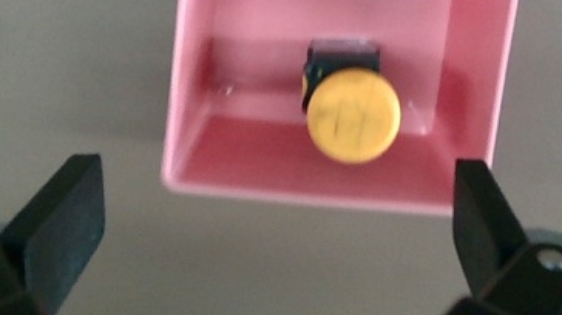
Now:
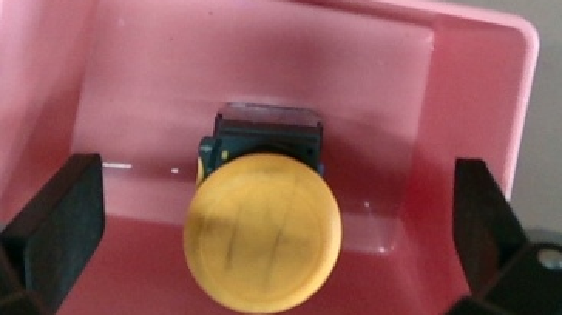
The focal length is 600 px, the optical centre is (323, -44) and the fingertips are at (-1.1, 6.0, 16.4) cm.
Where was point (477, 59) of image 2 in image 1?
[481, 5]
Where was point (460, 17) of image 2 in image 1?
out of view
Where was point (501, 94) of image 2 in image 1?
[496, 28]
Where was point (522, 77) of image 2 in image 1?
[509, 18]
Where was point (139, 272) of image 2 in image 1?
[267, 150]
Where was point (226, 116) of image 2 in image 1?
[315, 49]
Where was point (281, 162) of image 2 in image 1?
[361, 75]
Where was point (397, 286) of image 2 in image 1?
[435, 152]
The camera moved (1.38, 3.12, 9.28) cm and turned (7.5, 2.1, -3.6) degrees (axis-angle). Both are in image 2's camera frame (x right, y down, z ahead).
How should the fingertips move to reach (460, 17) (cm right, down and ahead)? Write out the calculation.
In image 1: out of view, so can't triangulate
Estimated depth ≈ 17.8 cm
Right of the camera = (x - centre x) * depth / focal length = (460 - 323) * 17.8 / 600 = 4.1 cm
Down from the camera = (y - centre y) * depth / focal length = (17 - (-44)) * 17.8 / 600 = 1.8 cm
From the fingertips = (right, down, depth) - fingertips = (4.1, 1.8, 17.8) - (-1.1, 6.0, 16.4) = (5.2, -4.2, 1.4) cm
Would closing now pinch that exact spot? no
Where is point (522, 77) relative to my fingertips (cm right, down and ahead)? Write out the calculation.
In image 1: (509, 18)
Lens distortion: small
With the camera's turn undone = (509, 18) rotated by (-7.5, -2.1, 3.6) degrees = (482, 109)
Disparity in x = 482 - 522 = -40 px
Pixels from centre = 482 - 323 = 159 px
Depth = (focal length * move right - pixels from centre * move ahead) / disparity = (600 * 1.38 - 159 * 9.28) / (-40) = (828 - 1475.52) / (-40) = -647.52 / (-40) = 16.2 cm
Right of the camera = (x - centre x) * depth / focal length = (522 - 323) * 16.2 / 600 = 5.4 cm
Down from the camera = (y - centre y) * depth / focal length = (77 - (-44)) * 16.2 / 600 = 3.3 cm
From the fingertips = (right, down, depth) - fingertips = (5.4, 3.3, 16.2) - (-1.1, 6.0, 16.4) = (6.5, -2.7, -0.2) cm
Would closing now pinch that exact spot? no
